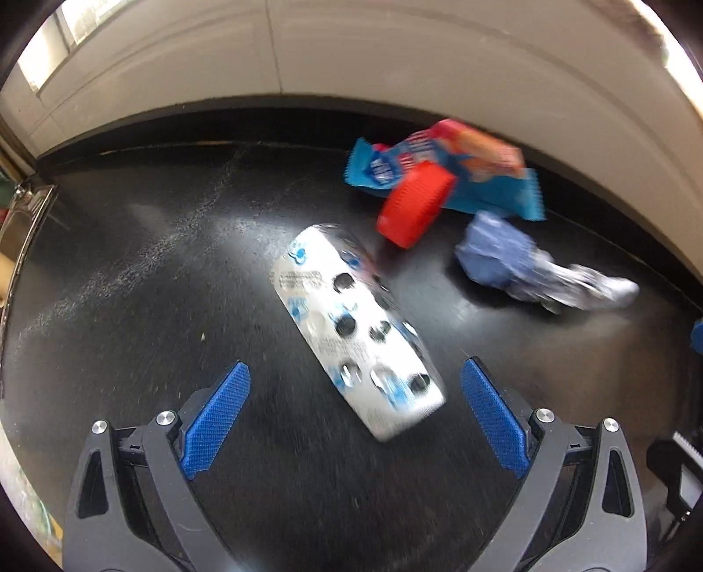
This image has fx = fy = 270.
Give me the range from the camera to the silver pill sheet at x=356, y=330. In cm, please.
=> 12.1
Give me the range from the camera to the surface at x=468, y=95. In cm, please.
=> 12.7
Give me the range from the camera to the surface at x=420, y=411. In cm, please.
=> 10.3
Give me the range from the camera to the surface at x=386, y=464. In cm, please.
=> 11.6
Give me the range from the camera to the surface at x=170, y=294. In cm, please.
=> 14.6
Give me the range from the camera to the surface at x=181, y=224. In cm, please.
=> 16.4
